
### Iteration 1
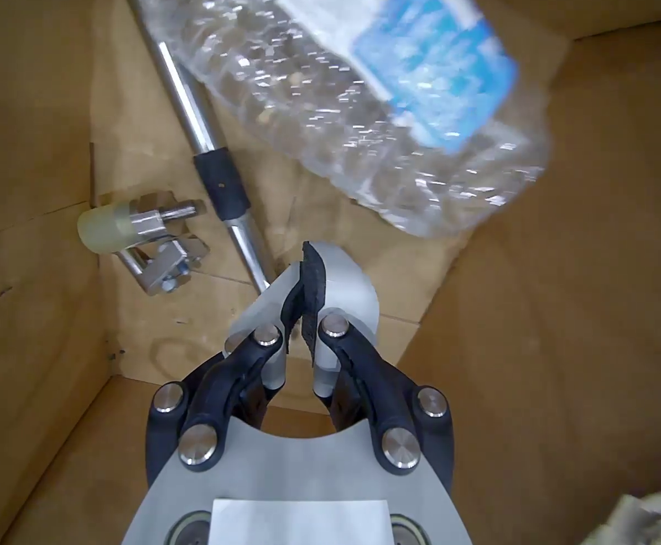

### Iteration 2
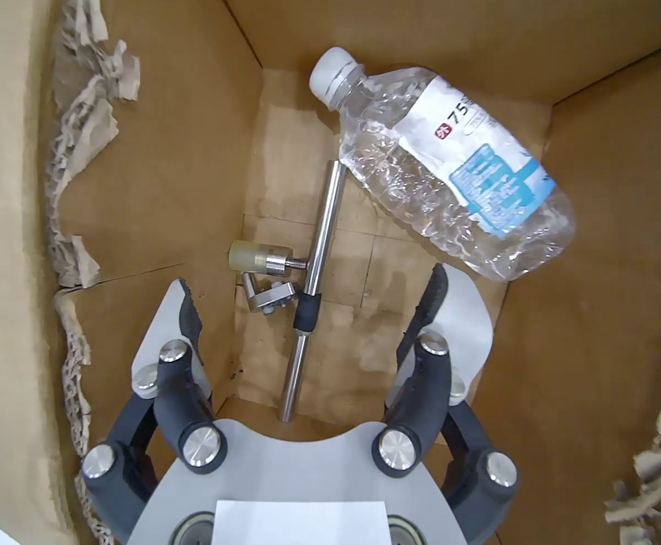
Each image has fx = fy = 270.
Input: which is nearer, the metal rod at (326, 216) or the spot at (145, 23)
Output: spot at (145, 23)
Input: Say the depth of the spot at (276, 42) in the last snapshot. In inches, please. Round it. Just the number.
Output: 7
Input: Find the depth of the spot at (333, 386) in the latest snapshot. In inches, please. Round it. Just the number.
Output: 9
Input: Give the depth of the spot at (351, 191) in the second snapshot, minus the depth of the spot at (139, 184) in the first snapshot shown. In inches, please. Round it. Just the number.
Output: 3
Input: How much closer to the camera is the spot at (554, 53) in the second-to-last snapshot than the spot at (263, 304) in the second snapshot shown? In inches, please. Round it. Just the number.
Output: 3
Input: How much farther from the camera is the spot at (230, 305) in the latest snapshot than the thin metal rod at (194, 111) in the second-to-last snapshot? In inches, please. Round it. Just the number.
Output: 4
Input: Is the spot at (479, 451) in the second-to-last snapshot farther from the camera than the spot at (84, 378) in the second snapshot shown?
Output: Yes.
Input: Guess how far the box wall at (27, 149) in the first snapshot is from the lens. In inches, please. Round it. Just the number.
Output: 4
